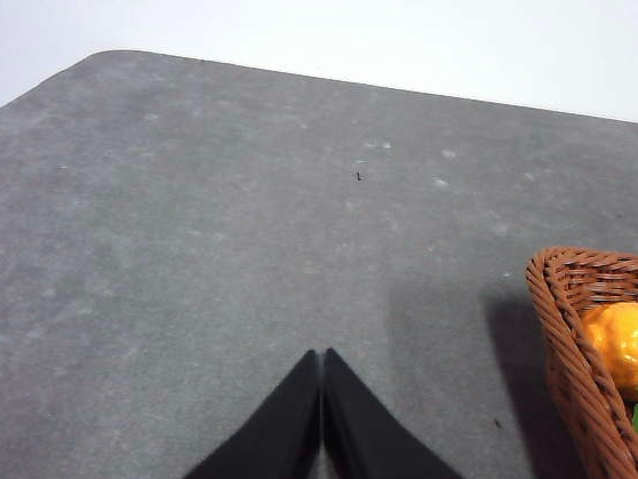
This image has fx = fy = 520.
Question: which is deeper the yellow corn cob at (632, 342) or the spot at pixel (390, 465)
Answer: the yellow corn cob at (632, 342)

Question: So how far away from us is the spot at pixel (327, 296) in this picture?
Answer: 13.0 inches

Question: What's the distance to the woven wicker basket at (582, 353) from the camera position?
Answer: 8.5 inches

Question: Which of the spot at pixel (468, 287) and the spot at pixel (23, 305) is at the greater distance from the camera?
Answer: the spot at pixel (468, 287)

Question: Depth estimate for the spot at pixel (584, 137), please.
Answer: 25.3 inches

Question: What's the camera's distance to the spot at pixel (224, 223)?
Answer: 15.2 inches

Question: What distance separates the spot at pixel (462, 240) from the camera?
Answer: 16.0 inches

